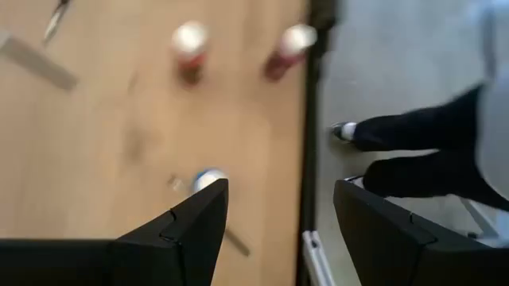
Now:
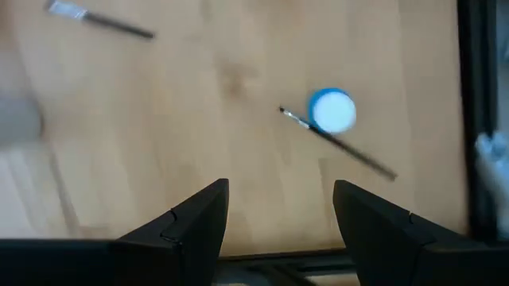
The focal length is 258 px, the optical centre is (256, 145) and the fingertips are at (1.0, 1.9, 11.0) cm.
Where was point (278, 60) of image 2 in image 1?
[180, 138]
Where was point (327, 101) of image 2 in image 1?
[208, 175]
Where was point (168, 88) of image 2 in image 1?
[68, 135]
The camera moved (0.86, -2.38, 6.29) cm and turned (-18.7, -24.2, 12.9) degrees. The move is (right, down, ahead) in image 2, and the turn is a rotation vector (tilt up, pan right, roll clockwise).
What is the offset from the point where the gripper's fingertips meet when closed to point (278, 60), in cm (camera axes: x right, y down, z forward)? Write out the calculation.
Match in image 1: (180, 138)
Lens distortion: small
Without the rotation = (180, 138) rotated by (18.7, 24.2, -12.9) degrees = (281, 57)
Disparity in x = 281 - 278 = 3 px, too small to triangulate
Depth ~ 26.6 cm
Right of the camera = (x - centre x) * depth / focal length = (278 - 256) * 26.6 / 258 = 2.3 cm
Down from the camera = (y - centre y) * depth / focal length = (60 - 145) * 26.6 / 258 = -8.8 cm
Offset = (right, down, depth) - fingertips = (2.3, -8.8, 26.6) - (1.0, 1.9, 11.0) = (1.3, -10.7, 15.6) cm
Between the fingers? no
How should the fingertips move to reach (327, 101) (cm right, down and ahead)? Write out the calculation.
Match in image 1: (208, 175)
Lens distortion: small
Without the rotation = (208, 175) rotated by (18.7, 24.2, -12.9) degrees = (317, 87)
Disparity in y = 87 - 101 = -14 px
Pixels from centre = 87 - 145 = -58 px
Depth = (focal length * move down - pixels from centre * move ahead) / disparity = (258 * (-2.38) - (-58) * 6.29) / (-14) = (-614.04 - (-364.82)) / (-14) = -249.22 / (-14) = 17.8 cm
Right of the camera = (x - centre x) * depth / focal length = (327 - 256) * 17.8 / 258 = 4.9 cm
Down from the camera = (y - centre y) * depth / focal length = (101 - 145) * 17.8 / 258 = -3.0 cm
Offset = (right, down, depth) - fingertips = (4.9, -3.0, 17.8) - (1.0, 1.9, 11.0) = (3.9, -4.9, 6.8) cm
Between the fingers? no
